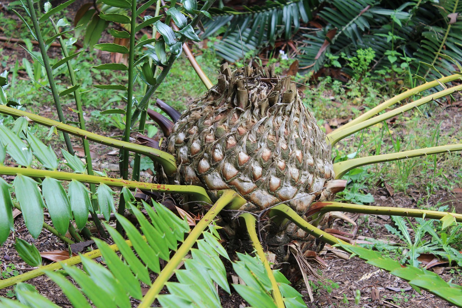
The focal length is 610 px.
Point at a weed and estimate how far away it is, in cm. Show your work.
Pixel: (323, 286)
Edge pixels: (309, 286), (339, 286)
Size in the image = 339 - 309 = 30 px
Physical size ≈ 7.1 cm
Depth = focal length · physical size / size in the image = 610 · 7.1 / 30 = 144.4 cm
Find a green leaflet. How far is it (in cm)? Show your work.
Pixel: (129, 256)
Edge pixels: (103, 222), (149, 284)
Size in the image = √((149 - 103)² + (284 - 222)²) = 77 px
Physical size ≈ 12.2 cm
Depth = focal length · physical size / size in the image = 610 · 12.2 / 77 = 96.6 cm
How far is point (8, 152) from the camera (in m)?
1.069
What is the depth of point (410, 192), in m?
1.907
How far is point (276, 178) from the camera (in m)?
1.301
